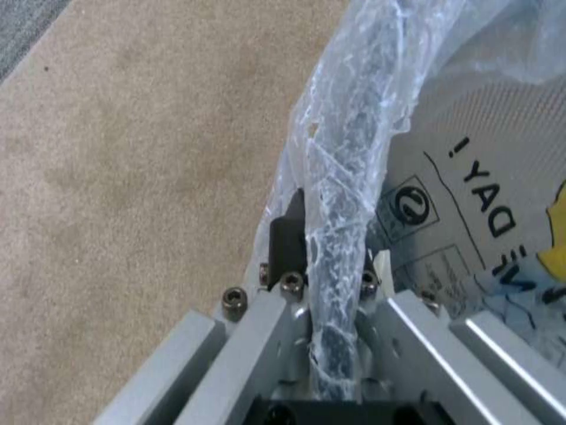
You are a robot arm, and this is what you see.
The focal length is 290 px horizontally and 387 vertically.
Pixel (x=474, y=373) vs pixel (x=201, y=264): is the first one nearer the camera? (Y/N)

Y

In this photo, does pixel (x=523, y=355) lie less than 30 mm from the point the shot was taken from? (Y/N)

N

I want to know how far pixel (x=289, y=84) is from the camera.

~436 mm

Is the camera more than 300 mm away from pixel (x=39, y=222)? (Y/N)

Y

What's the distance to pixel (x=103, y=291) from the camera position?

~382 mm

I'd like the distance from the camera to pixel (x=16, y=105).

~435 mm

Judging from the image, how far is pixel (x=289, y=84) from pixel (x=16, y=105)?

~418 mm

